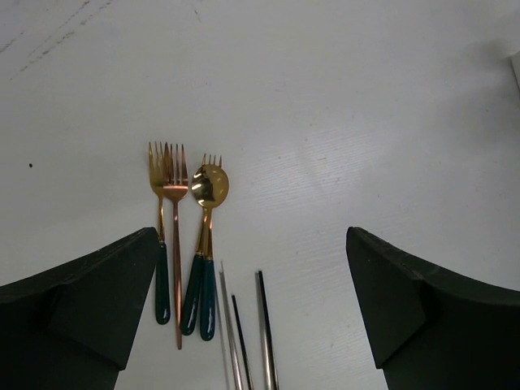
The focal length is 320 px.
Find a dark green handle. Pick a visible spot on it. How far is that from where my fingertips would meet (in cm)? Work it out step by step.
Where the fingertips would meet: at (249, 234), depth: about 14.9 cm
Dark green handle: at (163, 312), depth: about 32.9 cm
Forward = object depth - fingertip depth = 32.9 - 14.9 = 18.0 cm
Right of the fingertips: about -9.7 cm
Down from the fingertips: about 10.1 cm
Distance = sqrt(forward^2 + right^2 + down^2) = sqrt(18.0^2 + (-9.7)^2 + 10.1^2) = 22.8 cm
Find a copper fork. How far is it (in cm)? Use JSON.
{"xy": [175, 171], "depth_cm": 35.0}
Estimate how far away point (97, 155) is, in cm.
34.4
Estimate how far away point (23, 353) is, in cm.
6.8
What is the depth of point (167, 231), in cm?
34.4
